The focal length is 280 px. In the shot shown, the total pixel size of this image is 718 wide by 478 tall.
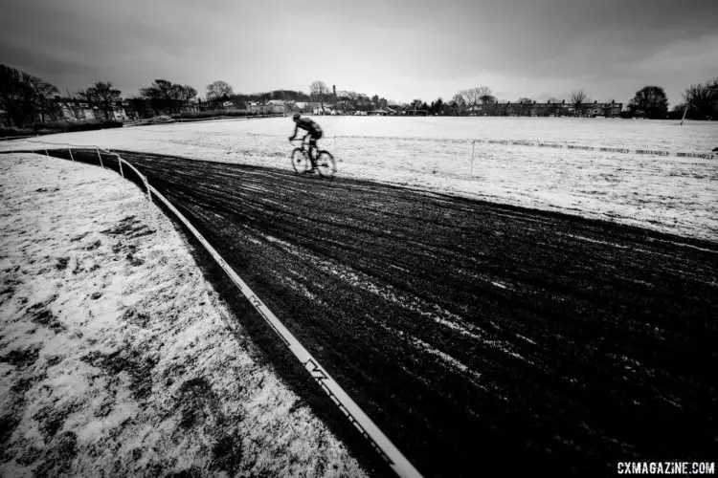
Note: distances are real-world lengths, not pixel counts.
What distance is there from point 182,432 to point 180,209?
655 cm

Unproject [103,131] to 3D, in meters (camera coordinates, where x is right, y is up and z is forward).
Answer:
(-35.51, 14.99, 39.53)

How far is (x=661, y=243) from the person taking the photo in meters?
5.07

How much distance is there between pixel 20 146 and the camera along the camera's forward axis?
26.3m

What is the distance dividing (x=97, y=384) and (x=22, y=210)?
9841mm

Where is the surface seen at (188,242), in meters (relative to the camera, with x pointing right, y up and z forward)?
(-3.38, -0.07, 5.62)

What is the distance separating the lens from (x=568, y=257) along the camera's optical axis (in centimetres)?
464

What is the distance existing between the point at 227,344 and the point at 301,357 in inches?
36.4

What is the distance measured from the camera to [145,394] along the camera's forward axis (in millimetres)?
2629

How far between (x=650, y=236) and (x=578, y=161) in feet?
34.1

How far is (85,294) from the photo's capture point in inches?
169

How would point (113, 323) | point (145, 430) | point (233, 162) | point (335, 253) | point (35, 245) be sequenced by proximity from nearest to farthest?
point (145, 430) < point (113, 323) < point (335, 253) < point (35, 245) < point (233, 162)

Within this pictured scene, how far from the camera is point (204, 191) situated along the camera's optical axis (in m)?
8.99

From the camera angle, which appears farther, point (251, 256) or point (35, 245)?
point (35, 245)

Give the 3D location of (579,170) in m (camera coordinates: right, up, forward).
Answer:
(9.00, 2.79, 11.59)

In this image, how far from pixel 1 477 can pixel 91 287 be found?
2996 millimetres

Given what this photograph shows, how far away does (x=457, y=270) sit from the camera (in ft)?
14.1

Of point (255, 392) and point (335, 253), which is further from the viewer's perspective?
point (335, 253)

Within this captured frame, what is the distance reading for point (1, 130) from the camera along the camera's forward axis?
36.7m

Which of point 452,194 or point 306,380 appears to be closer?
point 306,380

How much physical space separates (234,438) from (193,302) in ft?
7.15

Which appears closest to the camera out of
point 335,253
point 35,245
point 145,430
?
point 145,430

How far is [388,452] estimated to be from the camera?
196 cm
